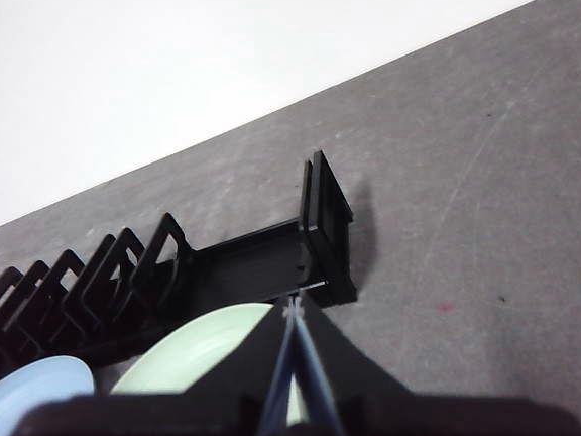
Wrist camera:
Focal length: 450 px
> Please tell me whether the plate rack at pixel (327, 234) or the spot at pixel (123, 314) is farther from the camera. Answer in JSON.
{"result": "spot at pixel (123, 314)"}
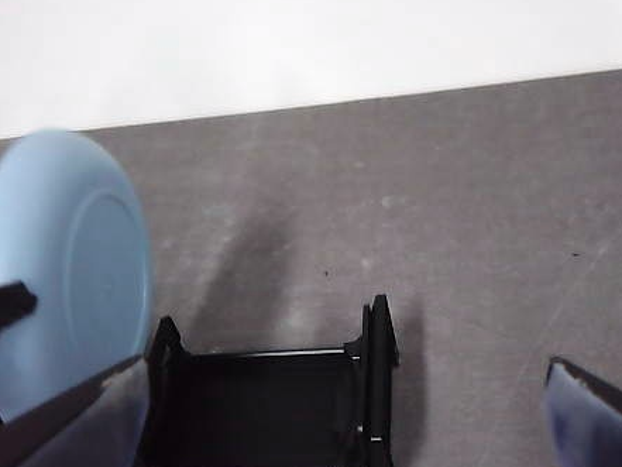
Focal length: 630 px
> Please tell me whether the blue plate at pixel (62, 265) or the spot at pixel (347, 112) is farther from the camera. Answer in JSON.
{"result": "spot at pixel (347, 112)"}
